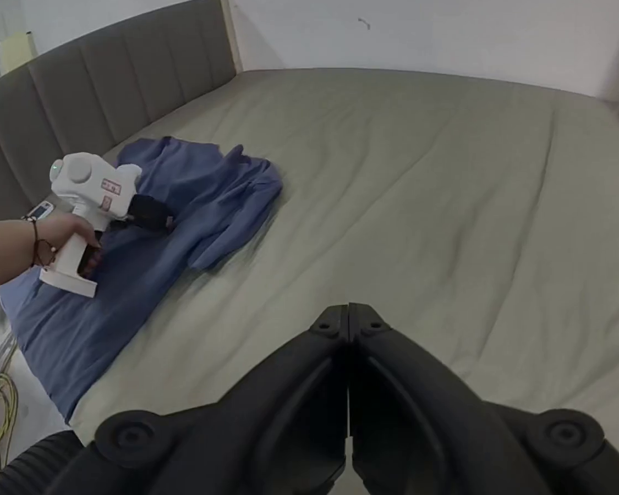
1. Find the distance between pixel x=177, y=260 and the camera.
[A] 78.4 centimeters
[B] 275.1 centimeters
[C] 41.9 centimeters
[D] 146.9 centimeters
C
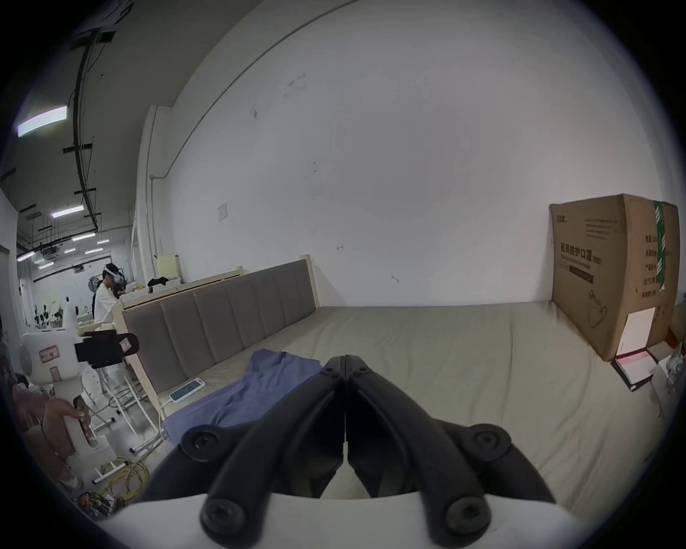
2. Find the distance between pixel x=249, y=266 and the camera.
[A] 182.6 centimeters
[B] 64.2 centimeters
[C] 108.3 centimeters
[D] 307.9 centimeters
A
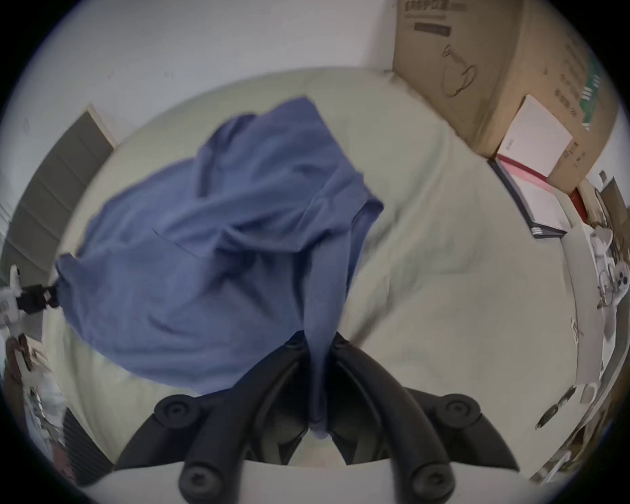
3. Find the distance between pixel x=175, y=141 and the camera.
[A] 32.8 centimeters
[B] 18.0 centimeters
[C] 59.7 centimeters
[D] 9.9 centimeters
A
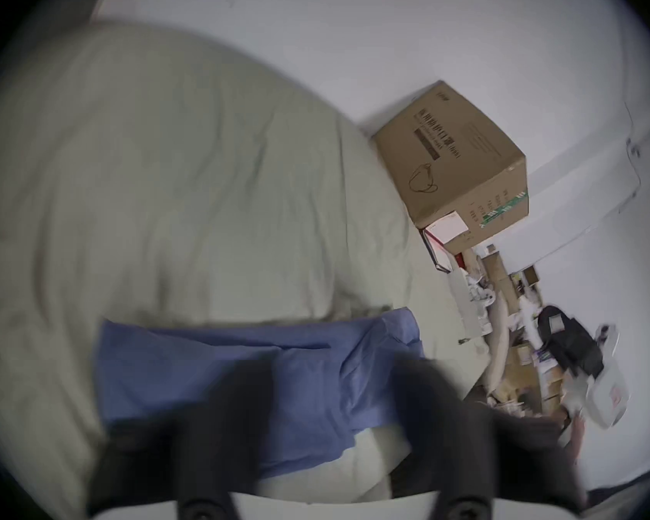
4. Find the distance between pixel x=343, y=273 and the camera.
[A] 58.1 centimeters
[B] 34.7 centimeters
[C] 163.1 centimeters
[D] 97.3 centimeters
B
